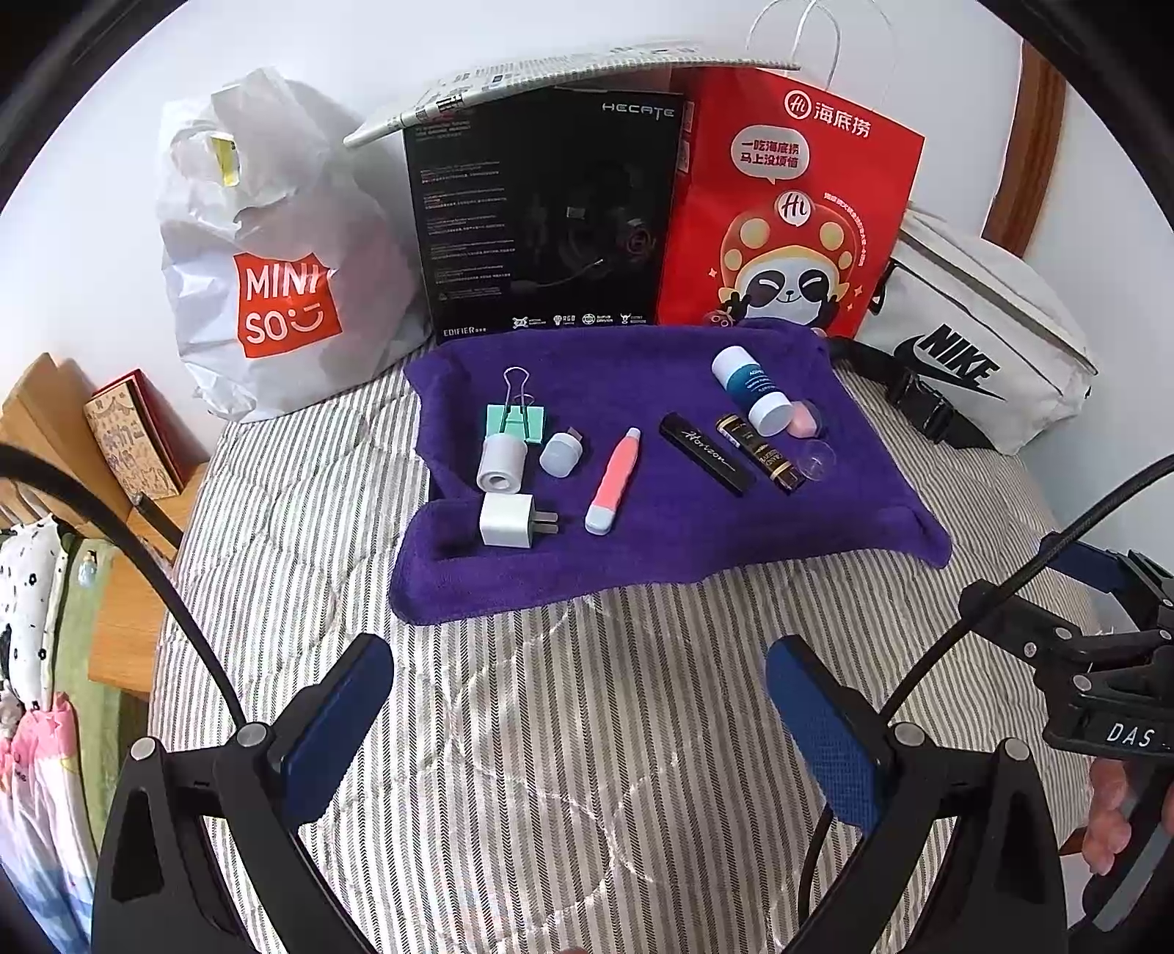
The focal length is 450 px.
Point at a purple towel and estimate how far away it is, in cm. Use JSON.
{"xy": [646, 558], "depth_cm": 23.9}
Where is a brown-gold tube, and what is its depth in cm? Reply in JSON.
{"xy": [760, 453], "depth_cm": 30.9}
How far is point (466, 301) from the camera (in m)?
0.359
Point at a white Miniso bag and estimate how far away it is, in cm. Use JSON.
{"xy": [272, 257], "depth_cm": 20.7}
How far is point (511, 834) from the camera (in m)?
0.182
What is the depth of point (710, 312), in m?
0.373
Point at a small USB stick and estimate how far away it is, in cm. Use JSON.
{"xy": [562, 453], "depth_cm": 29.3}
